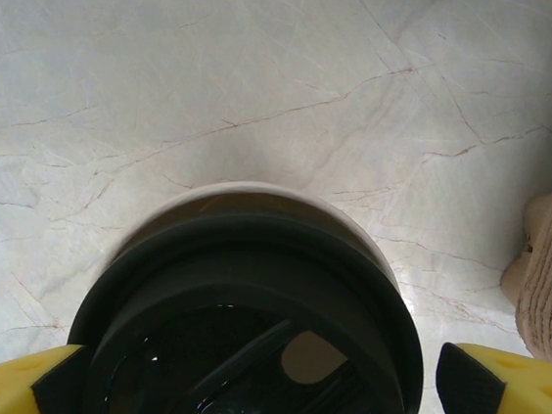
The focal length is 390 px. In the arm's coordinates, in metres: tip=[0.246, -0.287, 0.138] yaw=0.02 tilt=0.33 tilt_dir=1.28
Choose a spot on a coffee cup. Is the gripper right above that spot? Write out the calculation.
Coffee cup: at (250, 355)
Going straight down, the gripper lands at: (266, 365)
Offset right in the picture ~ -0.005 m
Offset up in the picture ~ 0.008 m
Picture right, in the arm's axes = (cos(yaw), sin(yaw)) = (cos(0.02), sin(0.02)) = (1.000, 0.020)
Picture up, in the arm's axes = (-sin(yaw), cos(yaw)) = (-0.020, 1.000)
Move = offset right * picture right + offset up * picture up = -0.005 * (1.000, 0.020) + 0.008 * (-0.020, 1.000) = (-0.005, 0.008) m
New position = tip + move = (0.246, -0.287) + (-0.005, 0.008) = (0.241, -0.279) m
Length of the move = sqrt((-0.005)**2 + 0.008**2) = 0.009 m
Lined up (within 0.02 m)? 0.009 < 0.02, so yes
